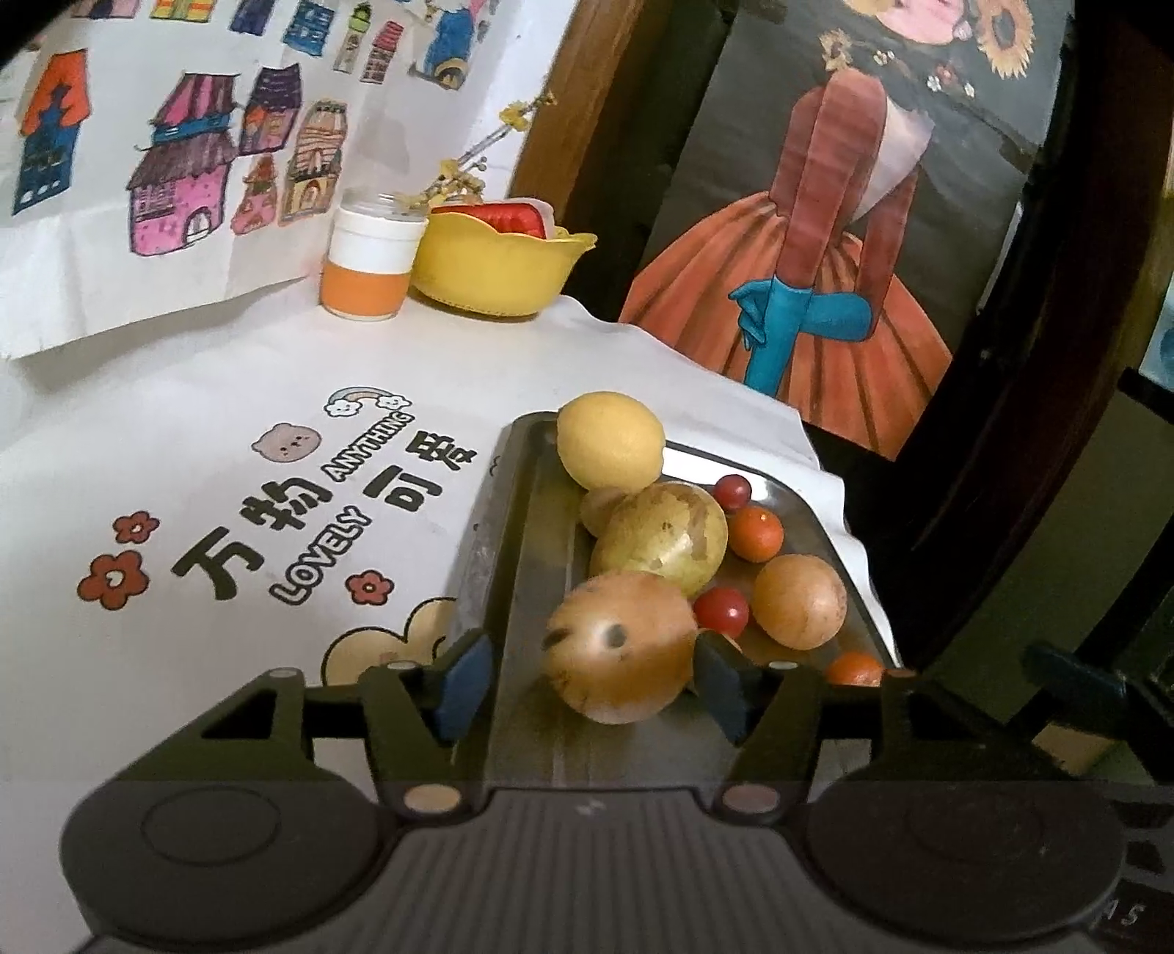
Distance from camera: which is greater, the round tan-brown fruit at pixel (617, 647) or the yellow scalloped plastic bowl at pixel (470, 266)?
the yellow scalloped plastic bowl
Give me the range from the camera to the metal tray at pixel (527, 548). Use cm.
Depth: 25.0cm.
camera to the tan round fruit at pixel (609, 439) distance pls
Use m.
The depth is 0.284m.
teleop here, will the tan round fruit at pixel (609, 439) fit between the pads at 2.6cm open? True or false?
false
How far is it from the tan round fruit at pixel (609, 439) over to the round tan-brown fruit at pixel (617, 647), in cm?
About 16.7cm apart.
